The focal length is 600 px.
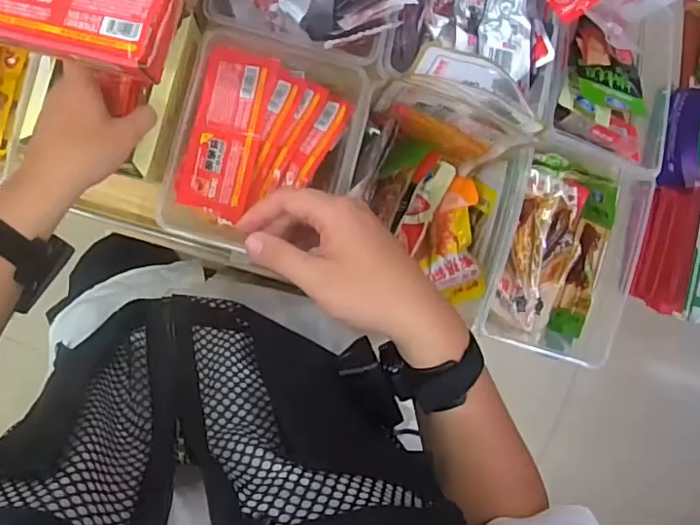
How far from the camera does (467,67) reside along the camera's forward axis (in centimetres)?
45.3

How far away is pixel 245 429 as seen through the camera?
32.0 cm

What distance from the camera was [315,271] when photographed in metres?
0.377

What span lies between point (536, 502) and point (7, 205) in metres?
0.454

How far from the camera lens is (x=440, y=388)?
39.2 centimetres

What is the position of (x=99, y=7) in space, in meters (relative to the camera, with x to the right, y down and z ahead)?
(-0.157, -0.169, 0.342)

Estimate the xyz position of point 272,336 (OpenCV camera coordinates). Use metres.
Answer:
(-0.055, 0.053, 0.426)

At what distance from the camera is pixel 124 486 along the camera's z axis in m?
0.254

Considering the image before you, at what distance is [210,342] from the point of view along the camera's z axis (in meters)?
0.382

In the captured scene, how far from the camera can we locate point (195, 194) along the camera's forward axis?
507mm

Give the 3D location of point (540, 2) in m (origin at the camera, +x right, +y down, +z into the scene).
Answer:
(0.205, -0.241, 0.534)

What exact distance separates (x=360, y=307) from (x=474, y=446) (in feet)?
0.435

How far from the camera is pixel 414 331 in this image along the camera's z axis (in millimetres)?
377

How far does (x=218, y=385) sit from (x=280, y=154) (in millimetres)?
242

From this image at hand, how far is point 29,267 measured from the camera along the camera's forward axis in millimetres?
379

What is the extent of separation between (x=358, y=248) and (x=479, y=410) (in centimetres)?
14.3
